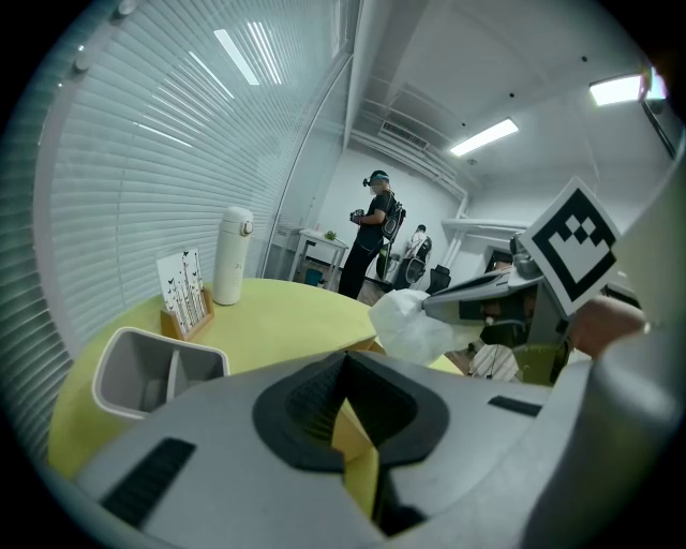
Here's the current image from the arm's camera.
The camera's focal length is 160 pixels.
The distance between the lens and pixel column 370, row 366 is 85 millimeters.
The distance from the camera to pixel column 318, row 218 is 2887 millimeters.
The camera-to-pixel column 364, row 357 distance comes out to 96 millimeters.
